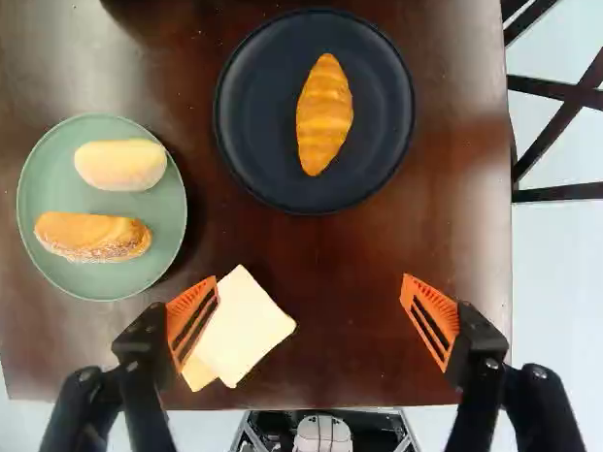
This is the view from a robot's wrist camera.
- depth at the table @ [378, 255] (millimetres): 310
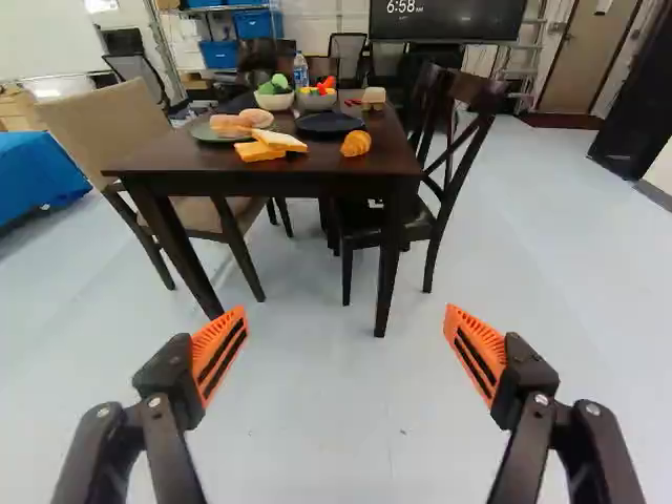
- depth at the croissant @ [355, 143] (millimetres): 645
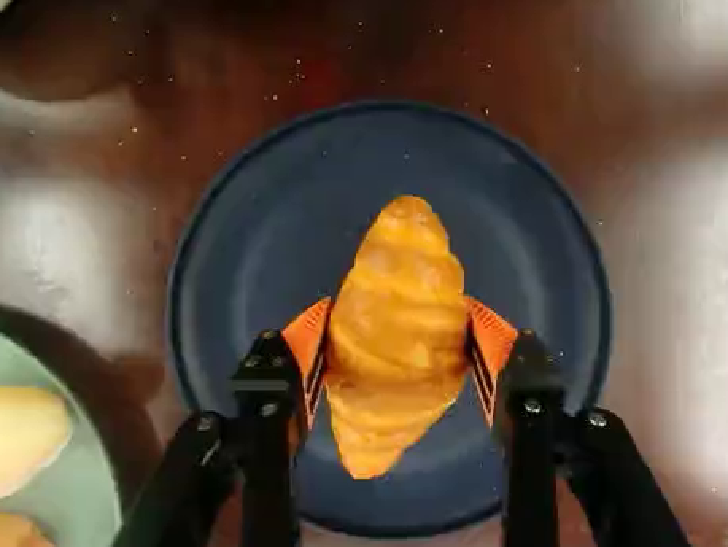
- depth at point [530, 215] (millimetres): 206
